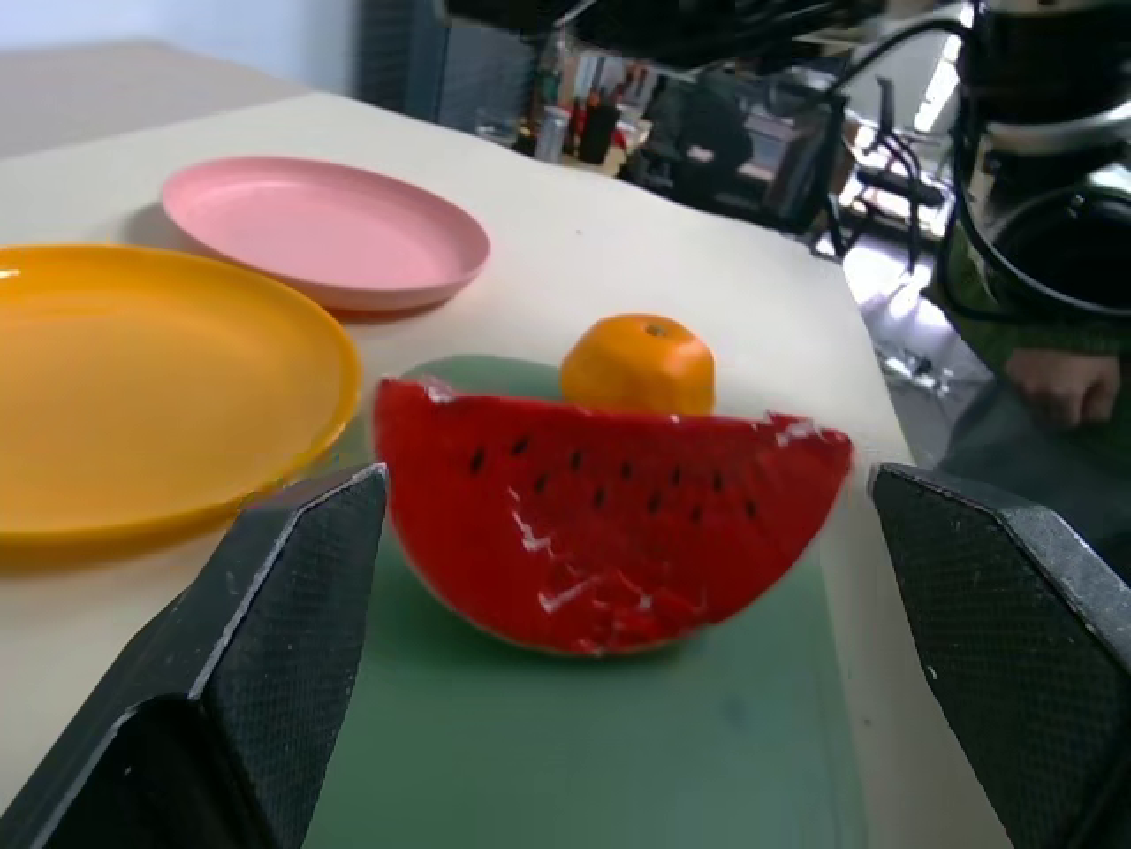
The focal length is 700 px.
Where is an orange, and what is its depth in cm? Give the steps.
Position in the image: (633, 363)
Endpoints: (564, 360), (713, 366)
Size in the image = √((713 − 564)² + (366 − 360)²) = 149 px
True size ≈ 7.0 cm
Distance from the camera = focal length × true size ÷ size in the image = 700 × 7.0 ÷ 149 = 32.9 cm
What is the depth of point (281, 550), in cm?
6.8
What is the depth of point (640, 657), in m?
0.24
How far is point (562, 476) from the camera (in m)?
0.21
